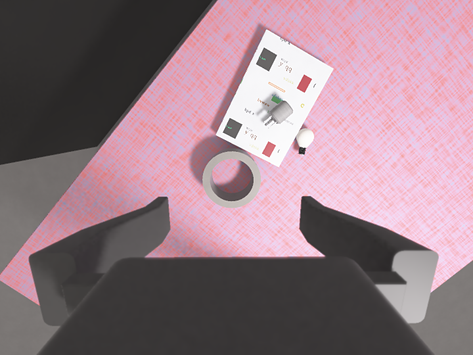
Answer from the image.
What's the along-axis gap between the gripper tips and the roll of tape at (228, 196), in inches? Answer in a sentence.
Along where the gripper points, the separation between its tips and the roll of tape is 11.1 in.
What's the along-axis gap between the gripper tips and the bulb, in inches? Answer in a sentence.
Along where the gripper points, the separation between its tips and the bulb is 11.0 in.
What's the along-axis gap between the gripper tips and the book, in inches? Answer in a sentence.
Along where the gripper points, the separation between its tips and the book is 11.2 in.
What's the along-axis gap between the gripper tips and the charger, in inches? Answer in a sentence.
Along where the gripper points, the separation between its tips and the charger is 9.9 in.
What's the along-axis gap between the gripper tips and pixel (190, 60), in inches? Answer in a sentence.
Along where the gripper points, the separation between its tips and pixel (190, 60) is 12.1 in.
